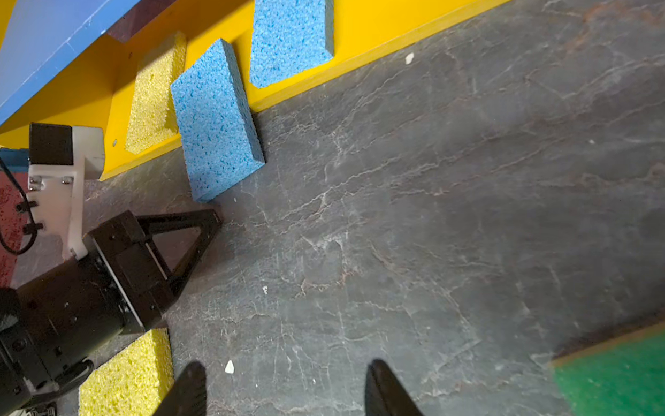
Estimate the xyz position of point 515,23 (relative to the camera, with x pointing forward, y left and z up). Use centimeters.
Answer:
(21.9, -10.3, 10.0)

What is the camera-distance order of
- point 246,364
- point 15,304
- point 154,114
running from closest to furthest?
1. point 15,304
2. point 246,364
3. point 154,114

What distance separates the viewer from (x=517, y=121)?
8.17 inches

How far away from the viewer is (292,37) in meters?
0.274

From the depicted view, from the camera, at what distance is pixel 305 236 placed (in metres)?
0.258

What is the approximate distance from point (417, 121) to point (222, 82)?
0.569ft

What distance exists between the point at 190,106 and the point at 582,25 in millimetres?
289

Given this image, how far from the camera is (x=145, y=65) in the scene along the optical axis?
1.282ft

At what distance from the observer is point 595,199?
0.185m

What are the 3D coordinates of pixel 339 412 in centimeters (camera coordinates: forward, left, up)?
(21.9, -0.2, -10.9)

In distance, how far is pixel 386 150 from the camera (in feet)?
0.794

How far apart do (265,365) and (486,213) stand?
0.167 metres

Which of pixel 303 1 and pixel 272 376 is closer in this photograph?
pixel 272 376

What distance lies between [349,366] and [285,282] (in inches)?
2.64

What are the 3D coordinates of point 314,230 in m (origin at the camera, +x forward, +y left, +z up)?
(0.256, 0.015, -0.014)

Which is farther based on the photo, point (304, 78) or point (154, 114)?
point (154, 114)

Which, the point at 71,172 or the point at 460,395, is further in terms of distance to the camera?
the point at 71,172

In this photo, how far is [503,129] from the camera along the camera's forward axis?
21.0 cm

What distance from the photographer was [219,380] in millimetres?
267

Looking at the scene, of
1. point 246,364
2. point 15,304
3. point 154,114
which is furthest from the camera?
point 154,114

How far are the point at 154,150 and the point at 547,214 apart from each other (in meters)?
0.350

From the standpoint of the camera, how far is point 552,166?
19.6cm

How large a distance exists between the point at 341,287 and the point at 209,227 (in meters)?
0.124
